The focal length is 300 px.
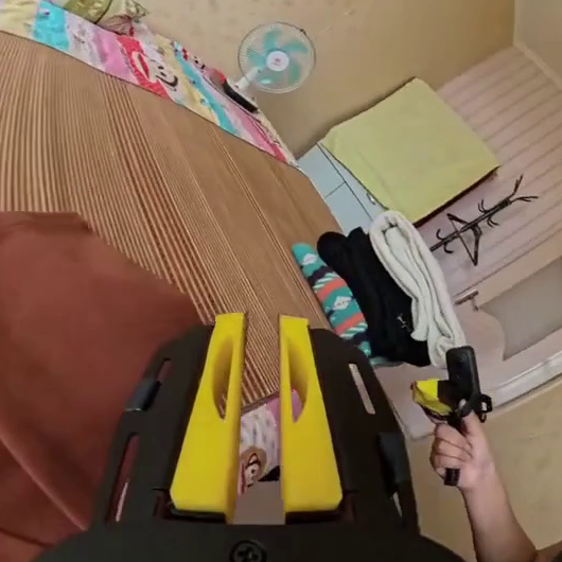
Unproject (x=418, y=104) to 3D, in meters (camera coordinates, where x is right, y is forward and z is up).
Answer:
(1.231, 2.321, 1.610)

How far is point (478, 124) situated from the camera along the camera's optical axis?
2.365 metres

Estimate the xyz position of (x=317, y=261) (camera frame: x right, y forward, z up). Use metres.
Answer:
(0.110, 0.906, 0.061)

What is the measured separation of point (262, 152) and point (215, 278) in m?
0.979

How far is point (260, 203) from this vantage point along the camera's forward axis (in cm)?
97.2

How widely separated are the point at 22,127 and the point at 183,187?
0.372 m

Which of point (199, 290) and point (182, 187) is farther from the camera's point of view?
point (182, 187)

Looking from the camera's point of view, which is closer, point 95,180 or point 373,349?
point 95,180

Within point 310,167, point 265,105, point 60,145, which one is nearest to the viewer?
point 60,145

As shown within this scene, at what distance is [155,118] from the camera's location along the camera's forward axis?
0.744 meters

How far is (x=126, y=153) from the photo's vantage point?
0.558m

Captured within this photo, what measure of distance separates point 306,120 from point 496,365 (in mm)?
2711

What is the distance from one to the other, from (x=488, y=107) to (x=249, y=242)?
3.106 m

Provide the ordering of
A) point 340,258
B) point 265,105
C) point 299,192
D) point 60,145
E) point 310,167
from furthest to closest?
1. point 310,167
2. point 265,105
3. point 299,192
4. point 340,258
5. point 60,145

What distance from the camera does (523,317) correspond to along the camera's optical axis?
7.025ft

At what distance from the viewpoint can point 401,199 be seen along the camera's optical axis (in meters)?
2.370

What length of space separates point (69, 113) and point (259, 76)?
1408 millimetres

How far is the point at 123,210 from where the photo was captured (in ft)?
1.532

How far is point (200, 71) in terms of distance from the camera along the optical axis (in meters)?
1.424

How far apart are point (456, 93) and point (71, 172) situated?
340.7cm

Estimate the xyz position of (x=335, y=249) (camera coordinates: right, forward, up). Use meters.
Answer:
(0.161, 0.883, 0.094)

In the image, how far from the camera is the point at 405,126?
2.363m
